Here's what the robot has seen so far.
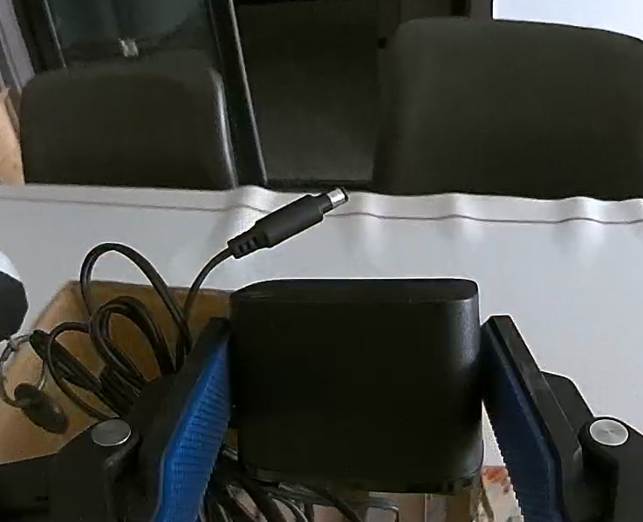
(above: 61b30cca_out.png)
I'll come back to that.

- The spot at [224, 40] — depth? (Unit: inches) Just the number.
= 57.1
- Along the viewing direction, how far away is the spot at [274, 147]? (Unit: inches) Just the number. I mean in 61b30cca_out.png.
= 77.6
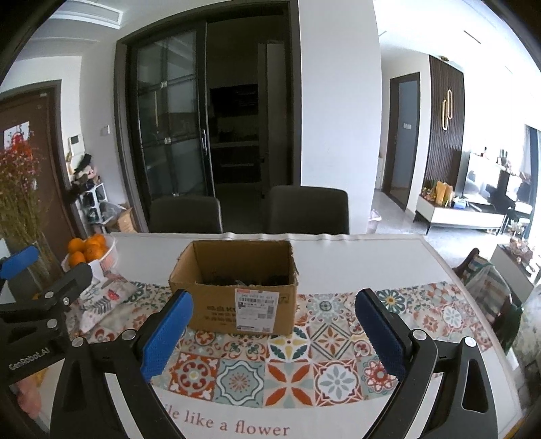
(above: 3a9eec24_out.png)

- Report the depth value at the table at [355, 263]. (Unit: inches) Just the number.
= 24.2
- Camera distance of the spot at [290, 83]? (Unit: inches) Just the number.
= 50.9
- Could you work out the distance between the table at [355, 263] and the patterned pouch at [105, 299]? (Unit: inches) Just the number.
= 29.5
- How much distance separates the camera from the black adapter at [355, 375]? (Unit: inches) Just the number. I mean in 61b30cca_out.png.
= 4.1
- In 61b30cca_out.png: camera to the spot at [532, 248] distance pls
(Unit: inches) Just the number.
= 19.0
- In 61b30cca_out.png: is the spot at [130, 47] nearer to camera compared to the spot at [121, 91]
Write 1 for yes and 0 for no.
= 0
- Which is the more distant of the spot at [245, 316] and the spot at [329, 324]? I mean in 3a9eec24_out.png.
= spot at [329, 324]
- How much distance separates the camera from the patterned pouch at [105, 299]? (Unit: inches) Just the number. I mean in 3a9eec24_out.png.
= 16.0
